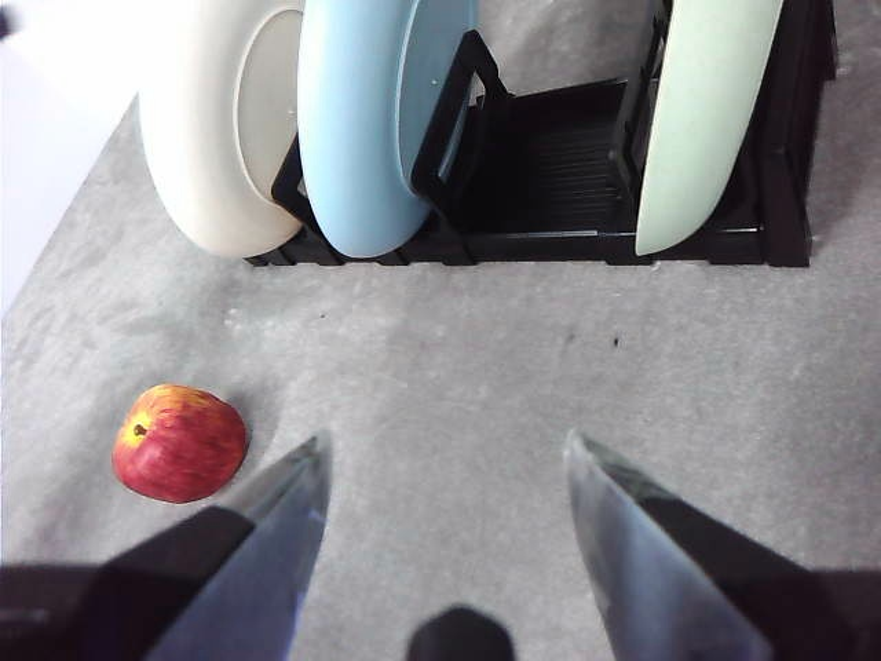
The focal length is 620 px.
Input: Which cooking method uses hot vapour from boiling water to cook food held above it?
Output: Steaming
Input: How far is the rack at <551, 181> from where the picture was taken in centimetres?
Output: 37.0 centimetres
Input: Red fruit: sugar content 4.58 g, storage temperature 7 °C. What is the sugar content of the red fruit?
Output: 4.58 g
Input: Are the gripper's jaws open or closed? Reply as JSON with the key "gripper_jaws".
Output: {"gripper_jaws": "open"}
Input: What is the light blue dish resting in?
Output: The light blue dish is resting in a black rack.
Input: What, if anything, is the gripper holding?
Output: The gripper is not holding anything.
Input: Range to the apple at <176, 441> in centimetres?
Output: 36.9 centimetres
